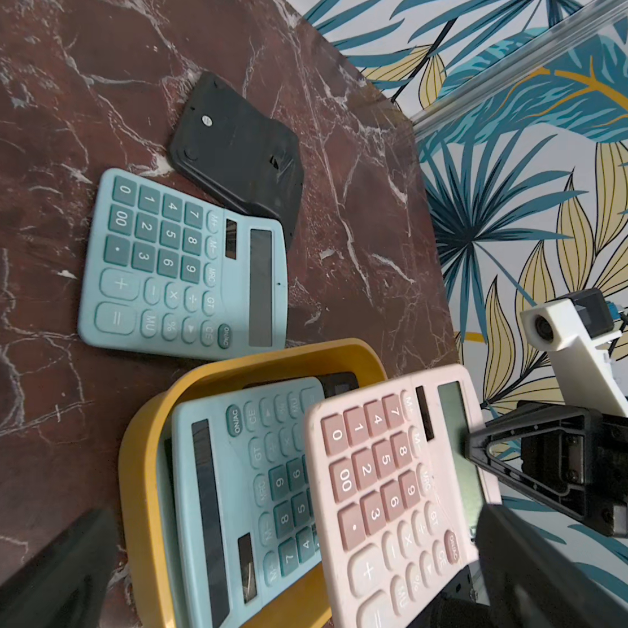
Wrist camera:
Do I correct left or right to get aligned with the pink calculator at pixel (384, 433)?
My answer: right.
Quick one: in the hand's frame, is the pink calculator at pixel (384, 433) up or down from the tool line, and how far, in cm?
Go 7.3 cm down.
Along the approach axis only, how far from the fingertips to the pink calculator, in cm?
Roughly 10.3 cm ahead of the tips.
